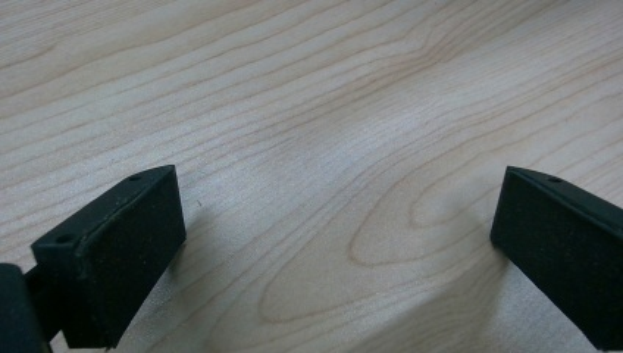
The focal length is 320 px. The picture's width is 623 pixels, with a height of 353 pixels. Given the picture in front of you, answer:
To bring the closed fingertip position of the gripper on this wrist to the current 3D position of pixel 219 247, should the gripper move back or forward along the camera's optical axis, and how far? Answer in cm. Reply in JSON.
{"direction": "back", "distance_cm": 1.8}

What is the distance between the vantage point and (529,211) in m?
0.072

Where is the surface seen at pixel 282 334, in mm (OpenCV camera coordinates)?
(-8, 42, 85)

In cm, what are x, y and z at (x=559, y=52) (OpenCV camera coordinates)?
(9.9, -5.0, 12.6)

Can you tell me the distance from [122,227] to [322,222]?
5.4cm

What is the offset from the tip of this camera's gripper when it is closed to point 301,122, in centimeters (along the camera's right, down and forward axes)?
(-1.3, -2.1, 0.0)

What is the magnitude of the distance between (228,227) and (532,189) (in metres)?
0.080

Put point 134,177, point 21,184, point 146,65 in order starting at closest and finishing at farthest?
point 134,177 → point 21,184 → point 146,65

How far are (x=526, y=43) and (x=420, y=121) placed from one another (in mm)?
62

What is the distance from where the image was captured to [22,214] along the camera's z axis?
9.8cm

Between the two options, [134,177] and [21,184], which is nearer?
[134,177]

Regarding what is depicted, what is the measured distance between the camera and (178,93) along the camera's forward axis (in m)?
0.117

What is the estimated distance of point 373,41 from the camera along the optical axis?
12.8cm

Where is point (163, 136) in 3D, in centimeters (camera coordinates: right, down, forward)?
(-5.1, -1.4, 10.9)

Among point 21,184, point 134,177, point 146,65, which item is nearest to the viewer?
point 134,177

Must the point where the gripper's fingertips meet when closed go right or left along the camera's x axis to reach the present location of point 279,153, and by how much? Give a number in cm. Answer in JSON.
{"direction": "left", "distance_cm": 2.0}

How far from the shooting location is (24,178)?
10.2 centimetres

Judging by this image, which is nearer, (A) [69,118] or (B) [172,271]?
(B) [172,271]

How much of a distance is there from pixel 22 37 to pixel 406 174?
0.159m

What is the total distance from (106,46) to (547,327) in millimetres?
177

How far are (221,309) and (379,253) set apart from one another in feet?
0.155

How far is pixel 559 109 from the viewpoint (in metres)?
0.115

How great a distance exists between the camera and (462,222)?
0.097 meters

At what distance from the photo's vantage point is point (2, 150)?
0.349ft

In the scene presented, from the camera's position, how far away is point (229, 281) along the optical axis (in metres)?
0.090

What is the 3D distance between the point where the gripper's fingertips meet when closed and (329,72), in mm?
43
